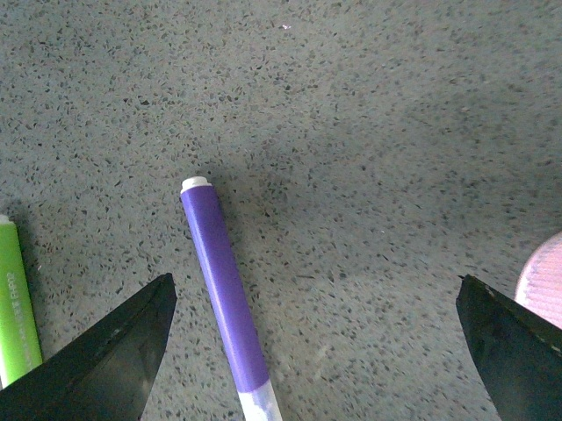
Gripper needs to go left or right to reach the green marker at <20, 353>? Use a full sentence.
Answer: With respect to the fingers, the green marker at <20, 353> is located on the left.
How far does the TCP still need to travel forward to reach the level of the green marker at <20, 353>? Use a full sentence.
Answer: Depth-wise, along the approach, the green marker at <20, 353> lies in front of the fingers by 2.6 cm.
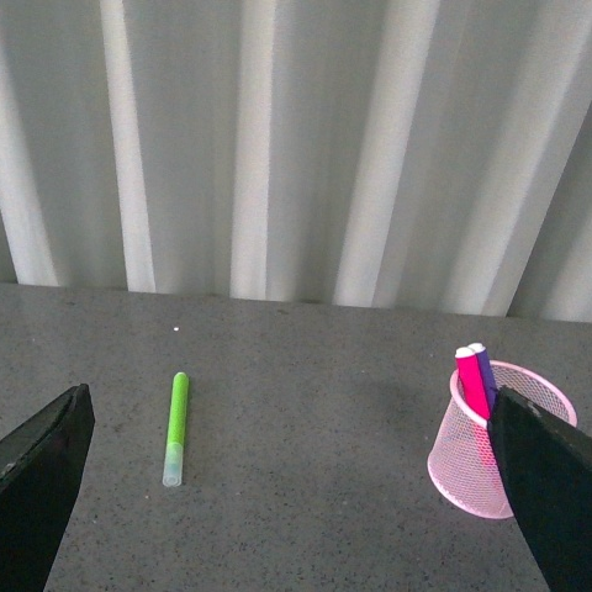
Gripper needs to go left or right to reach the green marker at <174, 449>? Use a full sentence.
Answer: With respect to the fingers, the green marker at <174, 449> is located on the left.
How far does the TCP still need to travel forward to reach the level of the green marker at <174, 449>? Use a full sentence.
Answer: Depth-wise, along the approach, the green marker at <174, 449> lies in front of the fingers by 23.4 cm.
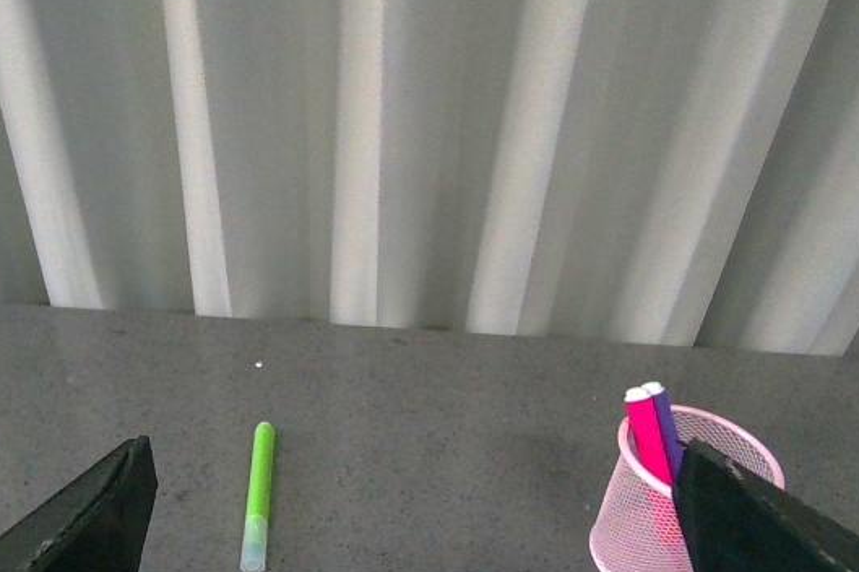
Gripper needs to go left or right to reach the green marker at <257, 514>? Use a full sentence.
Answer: With respect to the fingers, the green marker at <257, 514> is located on the left.
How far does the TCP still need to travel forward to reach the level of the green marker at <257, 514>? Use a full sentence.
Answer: Depth-wise, along the approach, the green marker at <257, 514> lies in front of the fingers by 24.1 cm.
